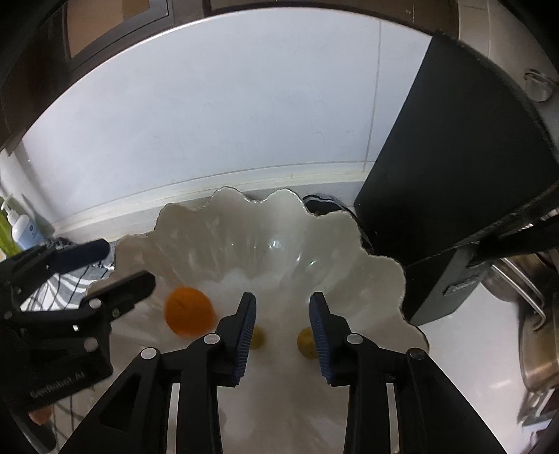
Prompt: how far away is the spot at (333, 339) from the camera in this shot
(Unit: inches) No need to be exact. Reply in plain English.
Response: The range from the camera to the spot at (333, 339) is 3in.

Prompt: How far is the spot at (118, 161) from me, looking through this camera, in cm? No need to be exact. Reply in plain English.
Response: The spot at (118, 161) sits 20cm from the camera.

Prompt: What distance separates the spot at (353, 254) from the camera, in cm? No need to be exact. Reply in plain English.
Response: The z-distance from the camera to the spot at (353, 254) is 17cm.

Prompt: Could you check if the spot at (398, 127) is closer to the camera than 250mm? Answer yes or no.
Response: Yes.

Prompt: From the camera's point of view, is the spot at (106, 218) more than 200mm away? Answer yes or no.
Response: Yes.

